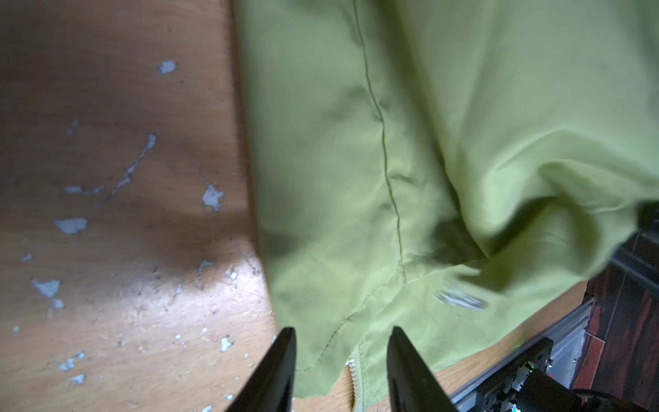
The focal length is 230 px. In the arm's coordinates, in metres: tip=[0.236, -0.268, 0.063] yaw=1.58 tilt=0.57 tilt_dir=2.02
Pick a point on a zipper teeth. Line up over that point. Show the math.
Zipper teeth: pixel (355, 372)
Where the gripper would land: (294, 283)
Offset right in the picture ≈ 0.046 m
Offset up in the picture ≈ -0.085 m
Picture right, in the arm's axes = (cos(yaw), sin(yaw)) = (cos(1.58), sin(1.58)) = (-0.009, 1.000)
Picture up, in the arm's axes = (-sin(yaw), cos(yaw)) = (-1.000, -0.009)
Move = offset right · picture right + offset up · picture up = 0.046 · (-0.009, 1.000) + (-0.085) · (-1.000, -0.009) = (0.085, 0.047) m
Goal = tip + move = (0.236, -0.268) + (0.085, 0.047) = (0.321, -0.221) m
Length of the move = √(0.085² + 0.047²) = 0.097 m
Already lined up (within 0.02 m)? 0.097 ≥ 0.02, so no
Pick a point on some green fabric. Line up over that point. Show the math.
Green fabric: pixel (477, 158)
Where the gripper would land: (294, 283)
Offset right in the picture ≈ 0.075 m
Offset up in the picture ≈ 0.068 m
Picture right, in the arm's axes = (cos(yaw), sin(yaw)) = (cos(1.58), sin(1.58)) = (-0.009, 1.000)
Picture up, in the arm's axes = (-sin(yaw), cos(yaw)) = (-1.000, -0.009)
Move = offset right · picture right + offset up · picture up = 0.075 · (-0.009, 1.000) + 0.068 · (-1.000, -0.009) = (-0.069, 0.074) m
Goal = tip + move = (0.236, -0.268) + (-0.069, 0.074) = (0.167, -0.194) m
Length of the move = √((-0.069)² + 0.074²) = 0.101 m
Already lined up (within 0.02 m)? 0.101 ≥ 0.02, so no
